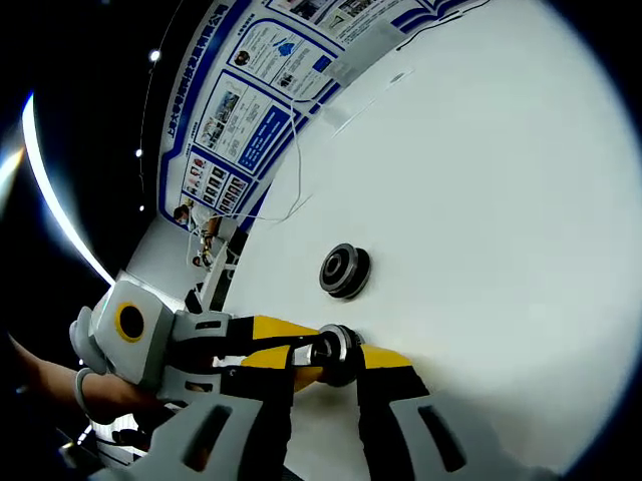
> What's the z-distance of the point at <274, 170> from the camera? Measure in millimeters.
2585 mm
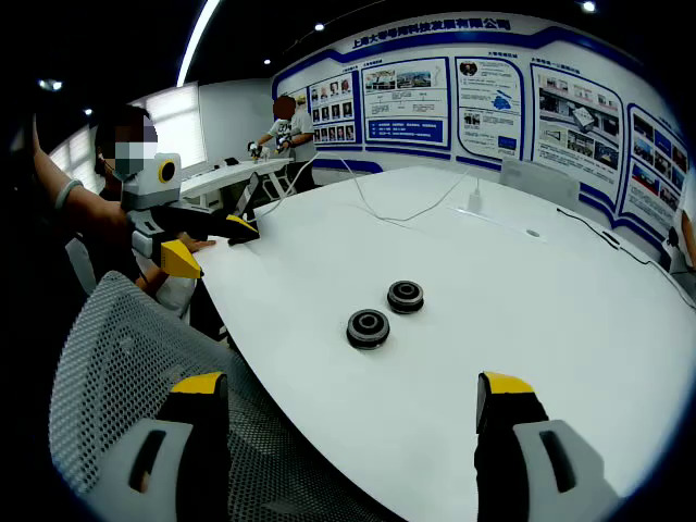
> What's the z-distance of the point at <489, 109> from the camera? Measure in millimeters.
1413 mm
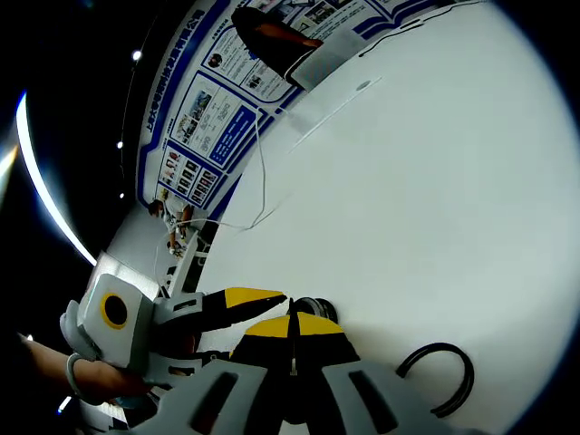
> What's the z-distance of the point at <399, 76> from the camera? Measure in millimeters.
219 mm
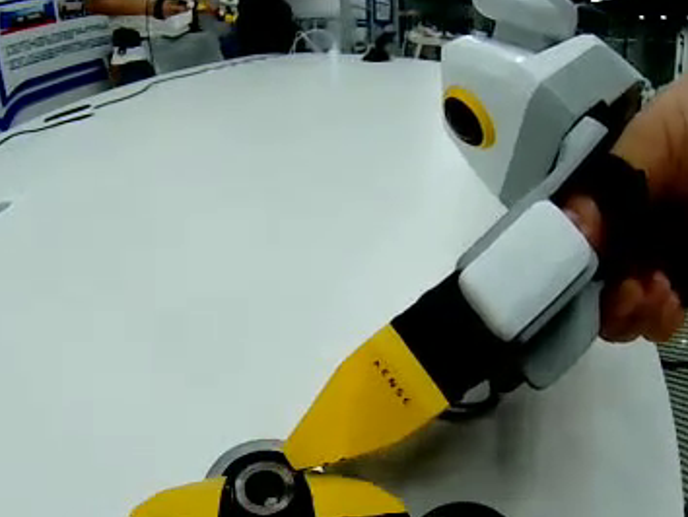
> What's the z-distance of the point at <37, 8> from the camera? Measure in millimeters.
1503 mm
